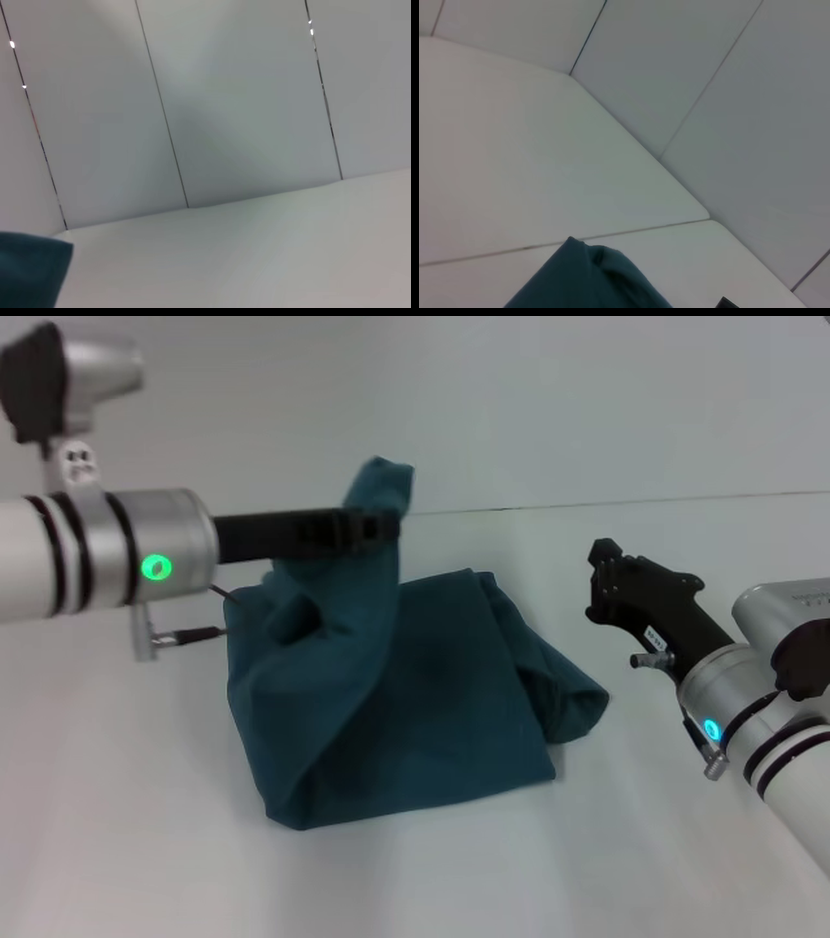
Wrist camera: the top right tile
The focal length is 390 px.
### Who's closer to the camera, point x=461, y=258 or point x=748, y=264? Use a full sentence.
Depth-wise, of point x=461, y=258 and point x=748, y=264, the nearer is point x=461, y=258.

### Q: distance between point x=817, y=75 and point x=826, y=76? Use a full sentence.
A straight line from point x=817, y=75 to point x=826, y=76 would be 0.6 inches long.

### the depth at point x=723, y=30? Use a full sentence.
Along the camera's viewing axis, point x=723, y=30 is 32.9 inches out.

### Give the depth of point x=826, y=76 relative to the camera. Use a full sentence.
Measured from the camera, point x=826, y=76 is 27.7 inches away.

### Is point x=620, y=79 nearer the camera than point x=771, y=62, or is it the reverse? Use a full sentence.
From the camera's viewpoint, the closer of point x=620, y=79 and point x=771, y=62 is point x=771, y=62.

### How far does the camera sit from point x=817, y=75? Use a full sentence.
The distance between the camera and point x=817, y=75 comes out to 28.1 inches.

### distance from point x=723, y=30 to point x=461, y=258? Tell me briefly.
Straight-line distance, point x=723, y=30 to point x=461, y=258: 27.1 inches.

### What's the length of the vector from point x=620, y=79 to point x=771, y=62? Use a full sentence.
The real-world distance between point x=620, y=79 and point x=771, y=62 is approximately 14.9 inches.

